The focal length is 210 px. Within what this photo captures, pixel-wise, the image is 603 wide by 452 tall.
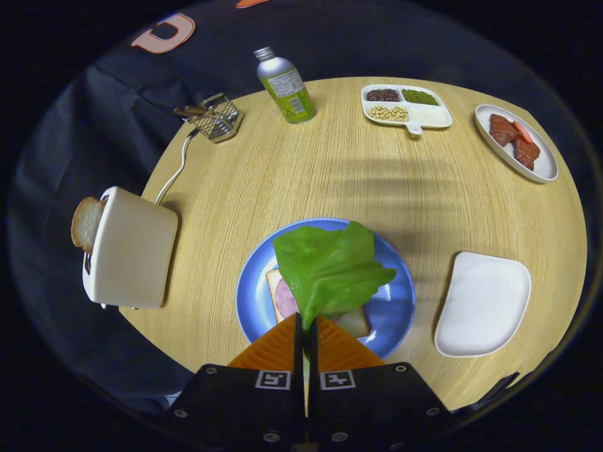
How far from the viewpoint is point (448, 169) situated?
0.231 metres

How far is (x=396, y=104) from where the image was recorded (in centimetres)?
29.0

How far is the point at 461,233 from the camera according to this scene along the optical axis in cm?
20.1

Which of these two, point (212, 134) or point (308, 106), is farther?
point (212, 134)

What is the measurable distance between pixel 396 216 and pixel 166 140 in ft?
3.426

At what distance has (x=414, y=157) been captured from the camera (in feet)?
0.843

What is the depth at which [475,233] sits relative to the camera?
0.193 meters

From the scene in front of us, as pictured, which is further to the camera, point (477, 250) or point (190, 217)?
point (190, 217)

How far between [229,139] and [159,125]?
0.647 meters

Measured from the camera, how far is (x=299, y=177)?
31.0 centimetres

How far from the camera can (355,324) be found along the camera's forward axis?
0.618ft

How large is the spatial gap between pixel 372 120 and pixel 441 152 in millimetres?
128

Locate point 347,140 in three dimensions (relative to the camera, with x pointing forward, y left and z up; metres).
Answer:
(0.308, -0.074, 0.163)

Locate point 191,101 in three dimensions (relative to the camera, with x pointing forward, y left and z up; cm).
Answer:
(70.1, 52.9, 69.0)

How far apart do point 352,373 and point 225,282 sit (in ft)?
0.870

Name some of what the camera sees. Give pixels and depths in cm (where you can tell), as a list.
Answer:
- green-labelled metal bottle [286,86]: 26.0 cm
- green lettuce leaf [330,270]
- cream toaster [130,257]: 25.0 cm
- bread slice [85,222]
- round wooden table [338,169]: 29.3 cm
- blue plate [251,295]: 24.5 cm

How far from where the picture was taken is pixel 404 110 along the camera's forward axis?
279 millimetres

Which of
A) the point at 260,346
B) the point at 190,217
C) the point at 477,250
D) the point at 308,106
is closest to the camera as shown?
the point at 260,346
